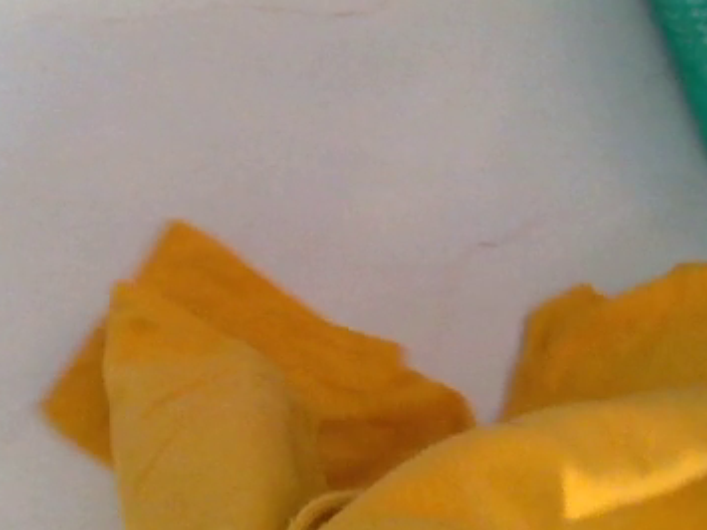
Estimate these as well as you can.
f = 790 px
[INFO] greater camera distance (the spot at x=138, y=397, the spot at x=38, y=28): spot at x=38, y=28
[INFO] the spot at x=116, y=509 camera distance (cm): 34.3
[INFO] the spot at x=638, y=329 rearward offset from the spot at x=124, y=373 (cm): 9.5
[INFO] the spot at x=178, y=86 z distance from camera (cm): 44.6
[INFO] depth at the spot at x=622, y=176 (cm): 50.3
